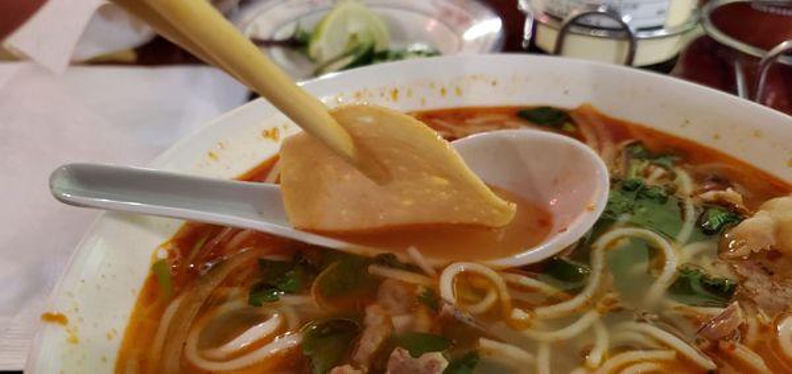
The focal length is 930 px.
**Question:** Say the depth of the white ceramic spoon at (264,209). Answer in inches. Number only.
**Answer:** 8.9

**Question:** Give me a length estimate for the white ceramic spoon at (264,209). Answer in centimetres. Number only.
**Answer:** 13.3

